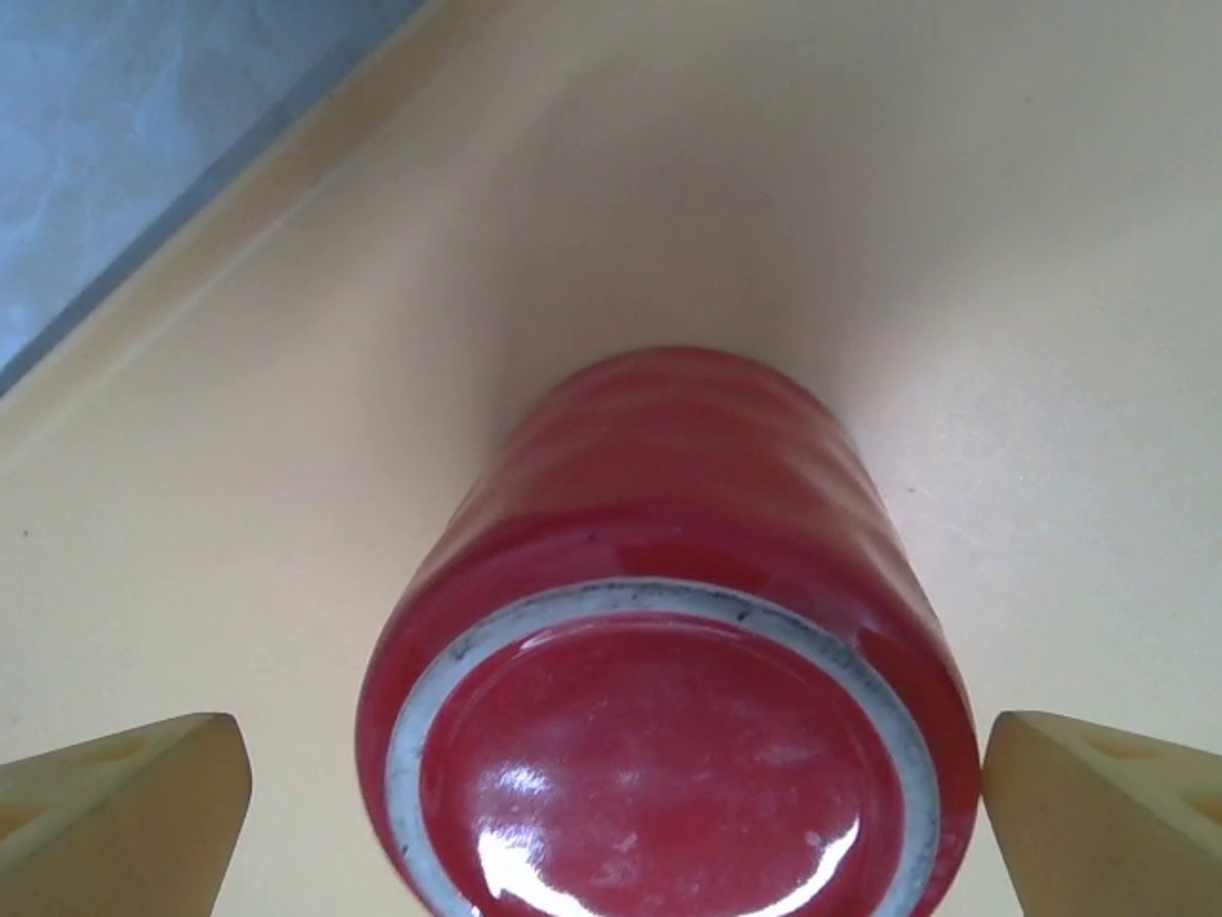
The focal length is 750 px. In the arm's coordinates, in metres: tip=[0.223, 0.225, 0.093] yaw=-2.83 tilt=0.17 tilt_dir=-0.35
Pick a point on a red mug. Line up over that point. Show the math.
Red mug: pixel (657, 726)
Going straight down, the gripper lands at: (616, 750)
Offset right in the image: about 0.005 m
Offset up in the image: about 0.007 m
Image right, in the arm's axes = (cos(yaw), sin(yaw)) = (cos(-2.83), sin(-2.83)) = (-0.952, -0.307)
Image up, in the arm's axes = (-sin(yaw), cos(yaw)) = (0.307, -0.952)
Move = offset right * image right + offset up * image up = 0.005 * (-0.952, -0.307) + 0.007 * (0.307, -0.952) = (-0.003, -0.008) m
Goal = tip + move = (0.223, 0.225) + (-0.003, -0.008) = (0.220, 0.217) m
Length of the move = sqrt((-0.003)^2 + (-0.008)^2) = 0.009 m
Already lined up (within 0.02 m)? 0.009 < 0.02, so yes
